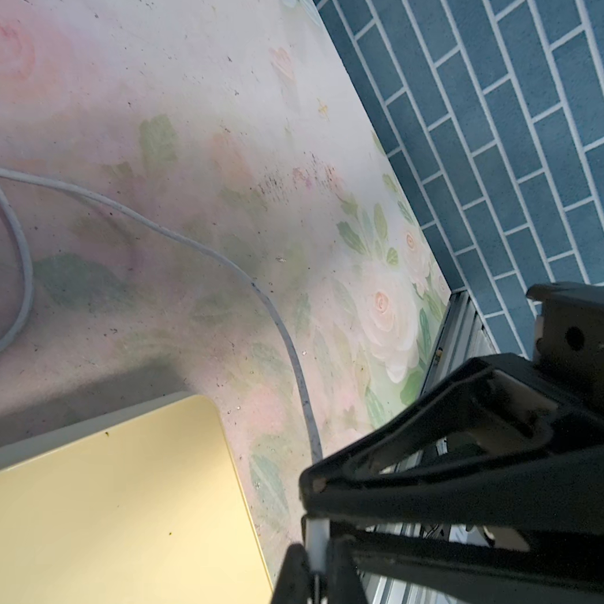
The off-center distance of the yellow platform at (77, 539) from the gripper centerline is 3.7in to the left.
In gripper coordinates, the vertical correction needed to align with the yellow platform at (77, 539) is 2.0in down.
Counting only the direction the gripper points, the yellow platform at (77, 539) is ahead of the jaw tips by 1.5in.
